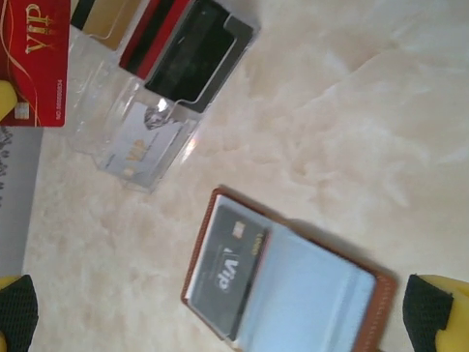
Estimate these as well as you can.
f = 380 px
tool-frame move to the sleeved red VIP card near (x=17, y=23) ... left by 0.12 m; up by 0.04 m; forward by 0.17 m
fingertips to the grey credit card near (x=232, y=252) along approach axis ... 0.15 m
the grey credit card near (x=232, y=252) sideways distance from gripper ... right by 0.01 m
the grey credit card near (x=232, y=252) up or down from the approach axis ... down
